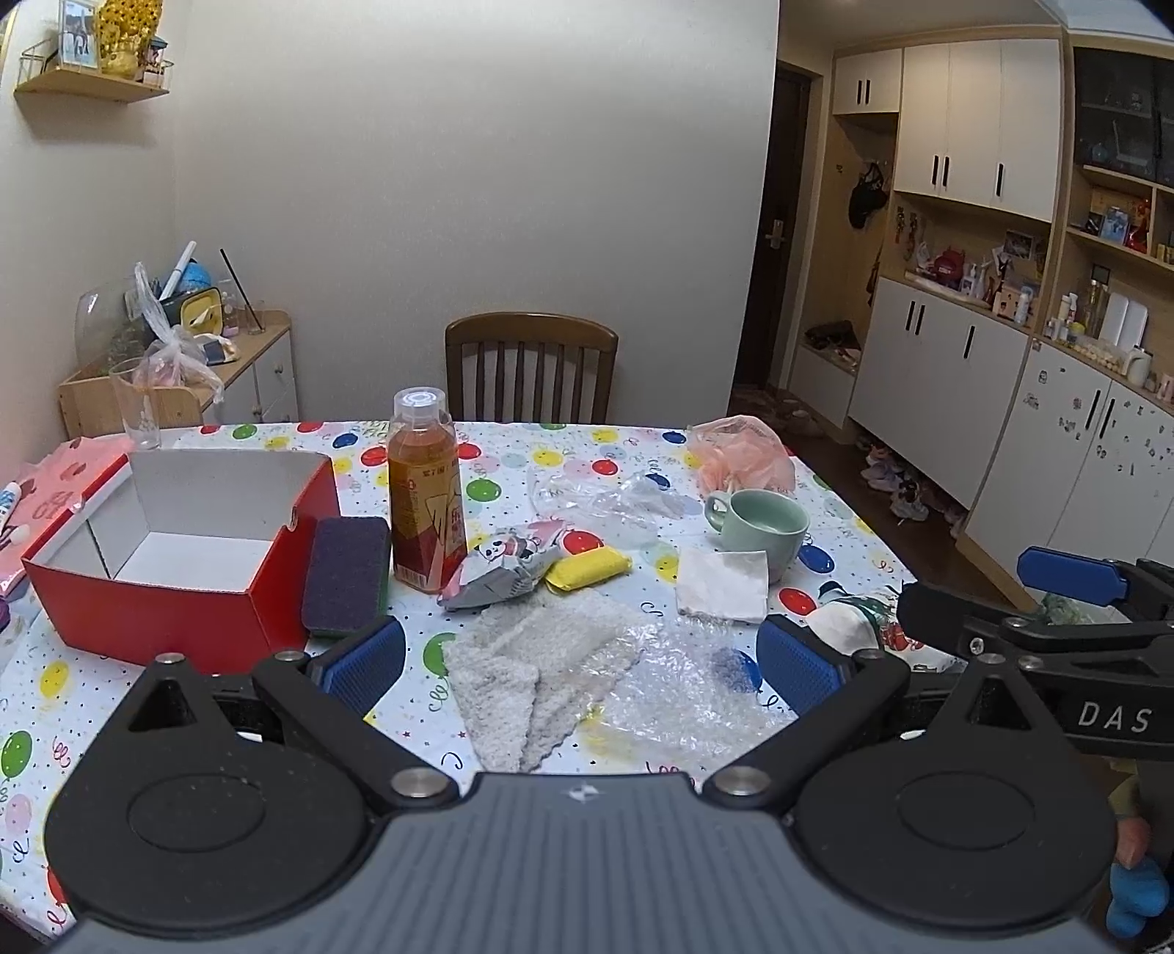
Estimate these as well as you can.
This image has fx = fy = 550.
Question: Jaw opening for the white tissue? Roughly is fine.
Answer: 88 mm

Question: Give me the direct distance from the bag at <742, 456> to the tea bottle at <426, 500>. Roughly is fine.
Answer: 379 mm

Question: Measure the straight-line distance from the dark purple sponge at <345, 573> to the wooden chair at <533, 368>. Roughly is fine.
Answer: 1086 mm

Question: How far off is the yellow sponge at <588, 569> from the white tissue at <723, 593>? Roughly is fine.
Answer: 131 mm

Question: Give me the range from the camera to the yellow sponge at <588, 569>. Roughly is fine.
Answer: 513 mm

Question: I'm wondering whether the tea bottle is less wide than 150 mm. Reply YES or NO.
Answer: YES

